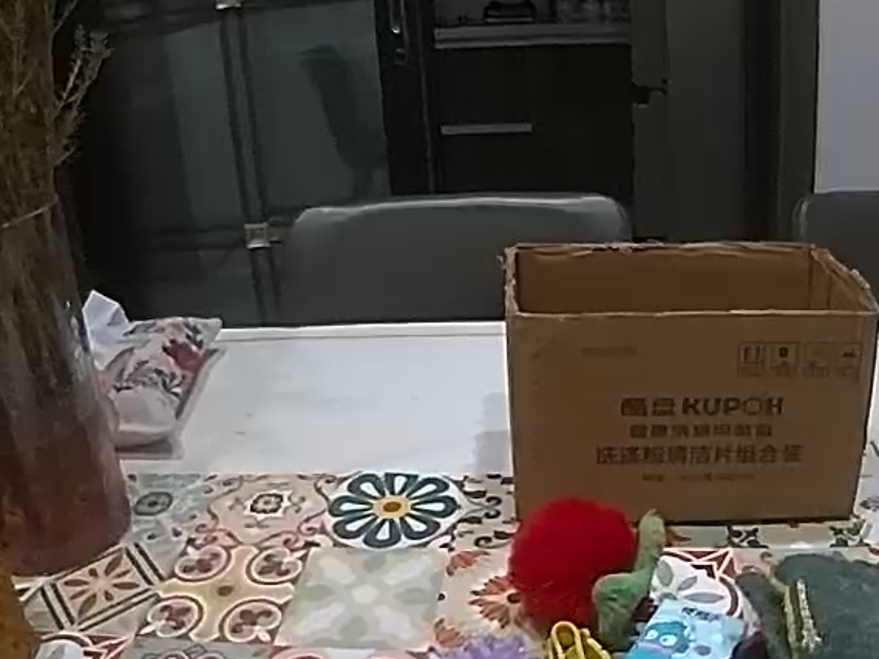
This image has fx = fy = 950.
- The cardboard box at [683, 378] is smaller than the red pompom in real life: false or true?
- False.
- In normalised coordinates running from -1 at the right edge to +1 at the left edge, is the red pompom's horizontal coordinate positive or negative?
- Negative.
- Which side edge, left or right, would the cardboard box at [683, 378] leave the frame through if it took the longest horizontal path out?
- Left.
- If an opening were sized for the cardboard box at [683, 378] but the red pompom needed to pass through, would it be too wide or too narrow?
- Too wide.
